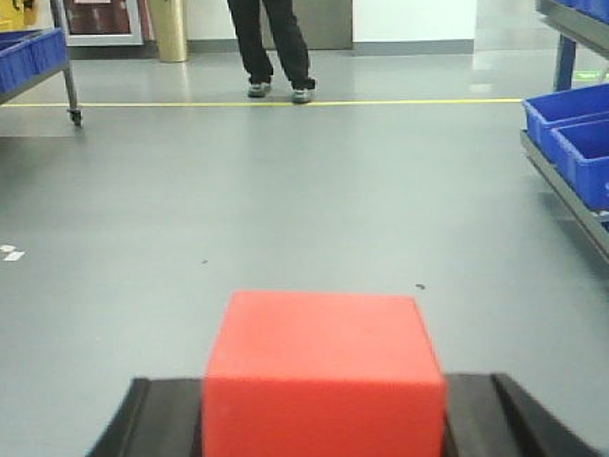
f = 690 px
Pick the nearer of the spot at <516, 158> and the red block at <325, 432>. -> the red block at <325, 432>
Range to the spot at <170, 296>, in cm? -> 205.3 centimeters or so.
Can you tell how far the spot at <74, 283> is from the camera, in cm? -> It's roughly 215.2 centimeters from the lens.
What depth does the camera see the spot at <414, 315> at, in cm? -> I'd say 11.1 centimeters.
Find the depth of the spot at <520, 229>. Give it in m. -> It's about 2.365 meters away.
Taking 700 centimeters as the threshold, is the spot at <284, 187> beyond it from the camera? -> no
